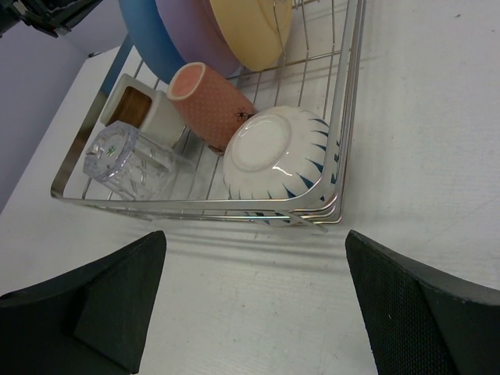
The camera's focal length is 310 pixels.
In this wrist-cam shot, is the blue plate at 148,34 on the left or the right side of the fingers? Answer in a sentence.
With respect to the fingers, the blue plate at 148,34 is located on the left.

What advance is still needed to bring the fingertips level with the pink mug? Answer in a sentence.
To be level with the pink mug, the gripper must still advance 15.7 cm.

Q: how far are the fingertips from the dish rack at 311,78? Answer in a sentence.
The Euclidean distance from the gripper fingertips to the dish rack is 27.4 cm.

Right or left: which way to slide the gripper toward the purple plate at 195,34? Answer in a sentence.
With the gripper as reference, the purple plate at 195,34 sits to the left.

